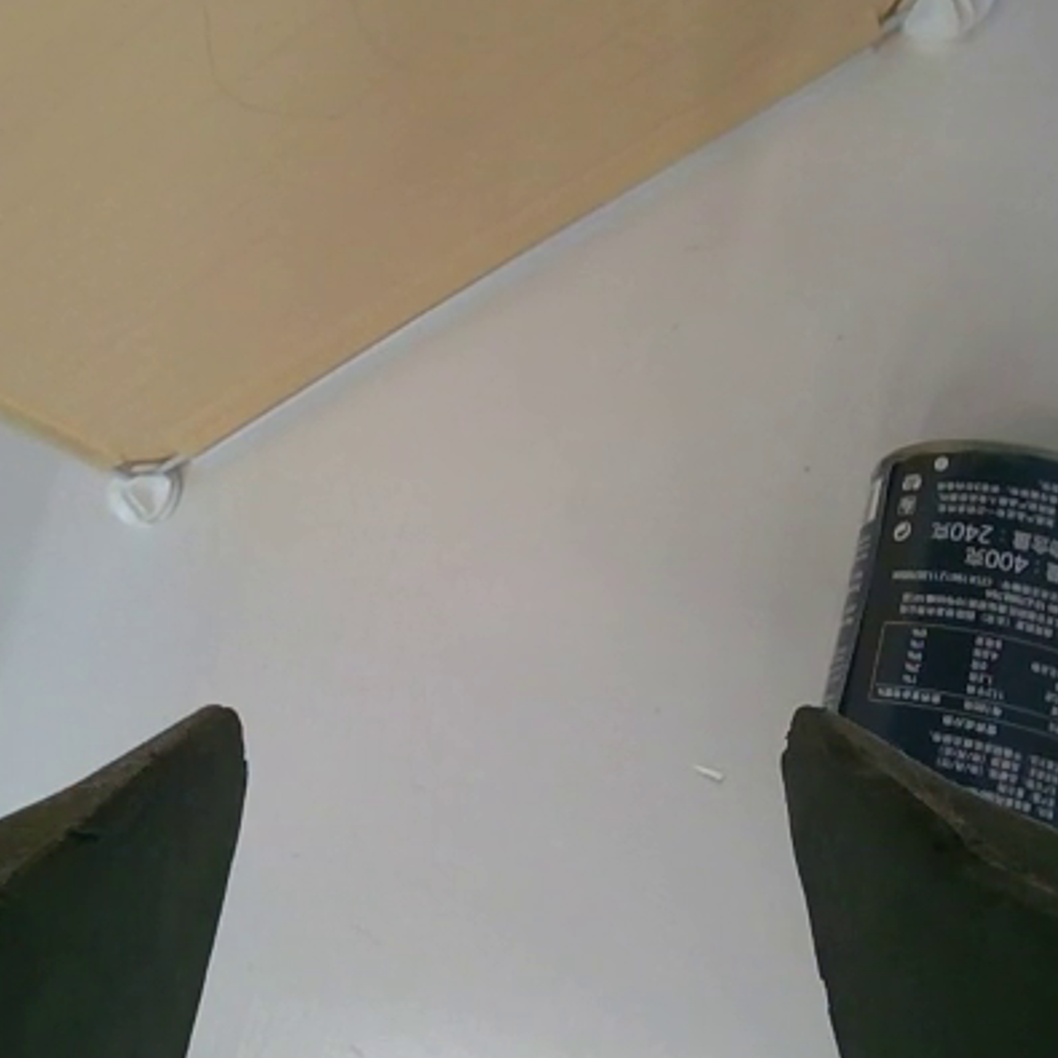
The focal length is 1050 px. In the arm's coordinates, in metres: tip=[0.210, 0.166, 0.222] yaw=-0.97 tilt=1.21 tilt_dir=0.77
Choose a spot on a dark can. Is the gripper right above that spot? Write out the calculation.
Dark can: at (978, 630)
Going straight down, the gripper lands at: (798, 829)
Gap right in the picture ≈ 0.062 m
Gap up in the picture ≈ 0.043 m
Picture right, in the arm's axes = (cos(yaw), sin(yaw)) = (cos(-0.97), sin(-0.97)) = (0.565, -0.825)
Picture up, in the arm's axes = (-sin(yaw), cos(yaw)) = (0.825, 0.565)
Move = gap right × picture right + gap up × picture up = 0.062 × (0.565, -0.825) + 0.043 × (0.825, 0.565) = (0.071, -0.027) m
Target = tip + move = (0.210, 0.166) + (0.071, -0.027) = (0.281, 0.139) m
Length of the move = √(0.071² + (-0.027)²) = 0.076 m
Lined up (within 0.02 m)? 0.076 ≥ 0.02, so no
